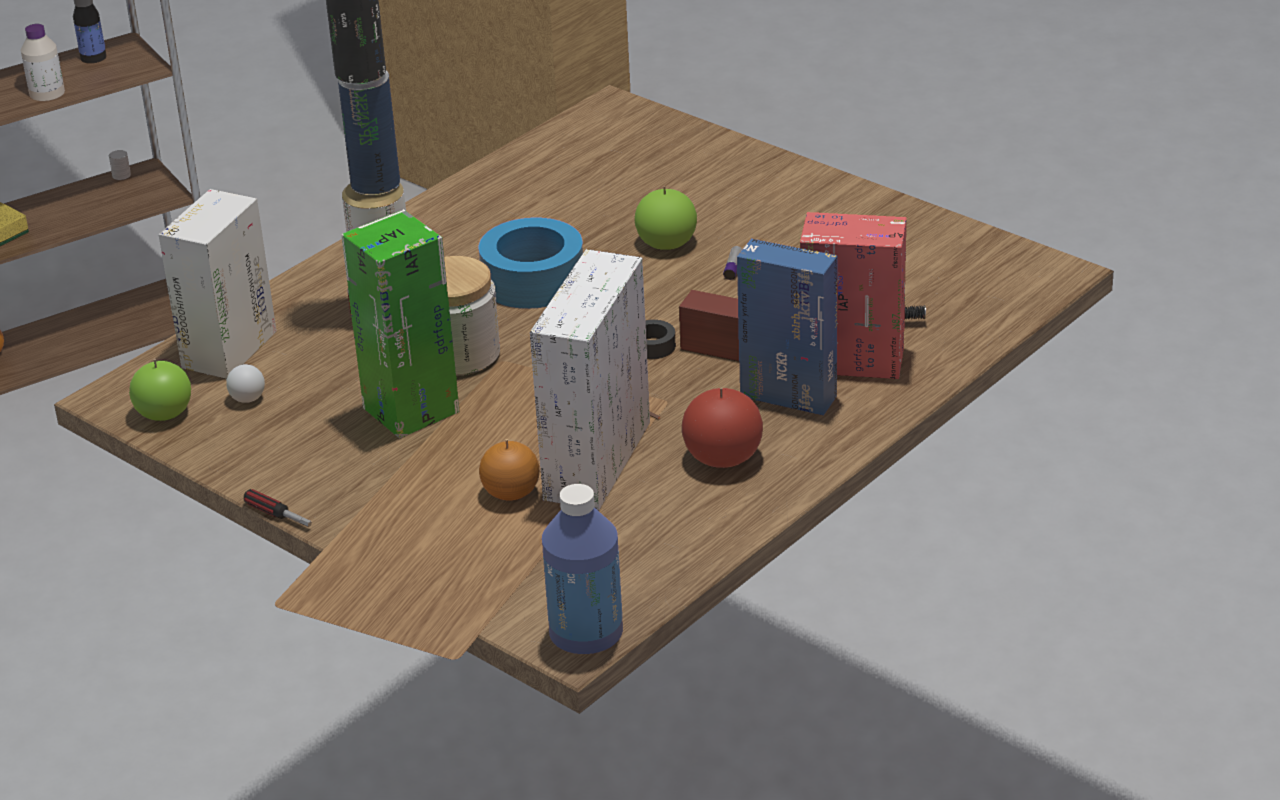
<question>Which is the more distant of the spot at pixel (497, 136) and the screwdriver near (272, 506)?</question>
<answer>It would be the spot at pixel (497, 136).</answer>
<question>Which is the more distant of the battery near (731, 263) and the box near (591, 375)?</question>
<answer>It would be the battery.</answer>
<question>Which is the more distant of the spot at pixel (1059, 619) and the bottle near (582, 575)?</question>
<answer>It would be the spot at pixel (1059, 619).</answer>
